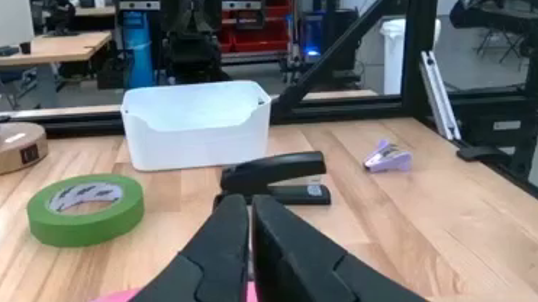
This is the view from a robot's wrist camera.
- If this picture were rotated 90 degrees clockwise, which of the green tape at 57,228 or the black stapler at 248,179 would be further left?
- the green tape
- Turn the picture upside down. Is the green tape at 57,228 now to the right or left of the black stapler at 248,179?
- right
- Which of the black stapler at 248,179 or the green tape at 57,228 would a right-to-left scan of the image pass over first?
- the black stapler
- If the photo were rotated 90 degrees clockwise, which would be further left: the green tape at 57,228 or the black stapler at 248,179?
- the green tape
